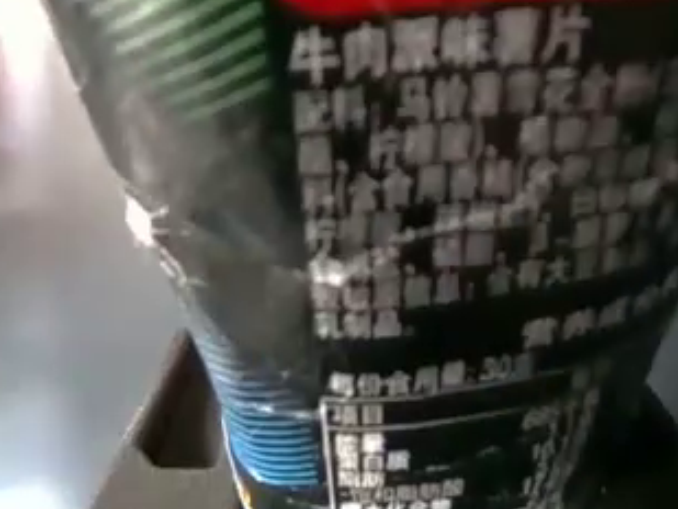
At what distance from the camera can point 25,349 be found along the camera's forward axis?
25.6cm

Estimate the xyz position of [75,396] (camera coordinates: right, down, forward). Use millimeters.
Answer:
(-90, 48, 241)

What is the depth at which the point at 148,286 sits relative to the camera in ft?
0.91

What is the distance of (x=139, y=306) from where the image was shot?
0.27 m

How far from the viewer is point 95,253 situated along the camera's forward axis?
0.29 metres

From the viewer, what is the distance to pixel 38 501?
8.40 inches

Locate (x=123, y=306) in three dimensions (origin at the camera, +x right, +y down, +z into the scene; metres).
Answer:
(-0.082, 0.020, 0.271)

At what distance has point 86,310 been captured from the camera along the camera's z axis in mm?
270

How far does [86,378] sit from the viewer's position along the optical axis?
24.6 centimetres

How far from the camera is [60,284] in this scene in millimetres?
281

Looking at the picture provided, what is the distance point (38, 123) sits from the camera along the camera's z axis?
0.36 meters
